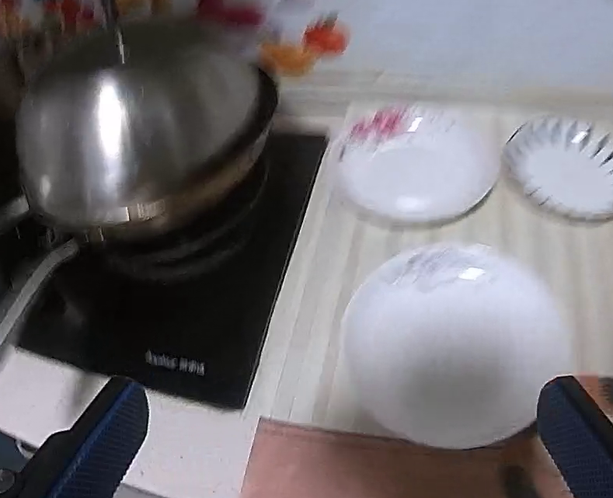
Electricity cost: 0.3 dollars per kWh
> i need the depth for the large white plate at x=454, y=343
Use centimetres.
43.2 cm
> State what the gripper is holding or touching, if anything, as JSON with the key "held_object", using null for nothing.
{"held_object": null}
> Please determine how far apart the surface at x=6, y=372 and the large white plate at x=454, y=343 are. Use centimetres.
50.1 cm
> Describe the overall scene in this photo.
The photo shows a kitchen counter with a lidded metal pan on a black cooktop at the left. Three empty plates with decorated edges sit on a pale striped surface to the right. The image is somewhat blurry, and the tips of a gripper show at the bottom corners.
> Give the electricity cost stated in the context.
0.3 dollars per kWh
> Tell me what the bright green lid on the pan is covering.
The lid on the pan is silver metal, not bright green, and what's under it can't be seen.
